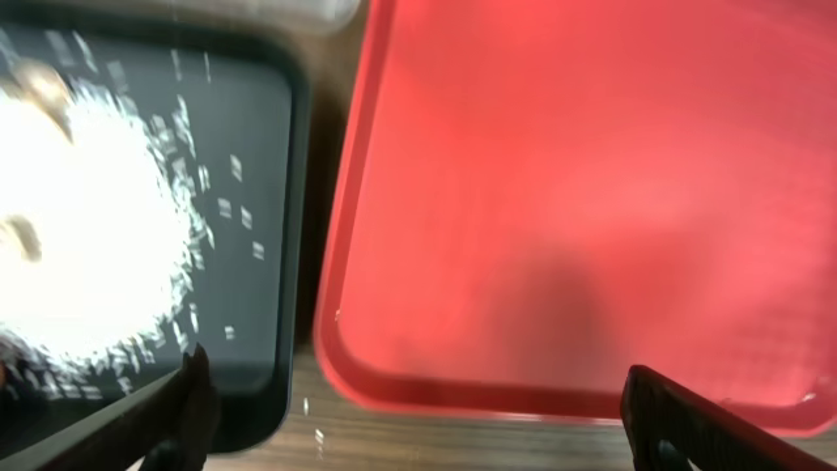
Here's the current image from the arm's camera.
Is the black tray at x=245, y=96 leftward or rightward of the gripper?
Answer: left
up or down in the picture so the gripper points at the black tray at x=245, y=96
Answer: up
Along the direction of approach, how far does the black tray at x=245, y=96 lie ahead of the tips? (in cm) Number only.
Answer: 14.6
